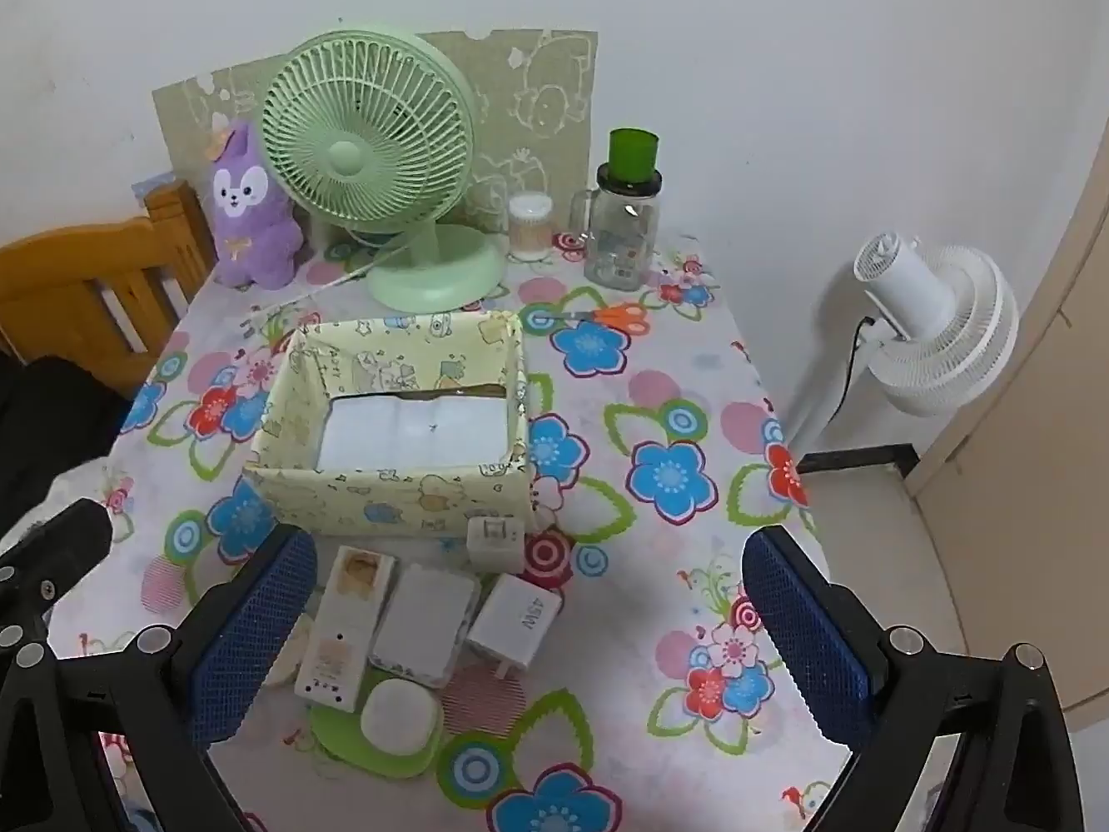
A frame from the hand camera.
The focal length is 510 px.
Query: If the white floor fan at x=942, y=337 were exchanged with the small white plug cube at x=493, y=536, would the white floor fan at x=942, y=337 have to travel rightward in the camera's view? Return JSON.
Result: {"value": "no"}
Query: If motion from the white floor fan at x=942, y=337's position to the small white plug cube at x=493, y=536's position continued one more equal step, would it end up to the right or left of the small white plug cube at x=493, y=536? Return JSON.
Result: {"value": "left"}
Query: If a depth map placed the small white plug cube at x=493, y=536 at the distance where the white floor fan at x=942, y=337 really is, would the mapped distance for the small white plug cube at x=493, y=536 be too high or too low? Return JSON.
Result: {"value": "too high"}
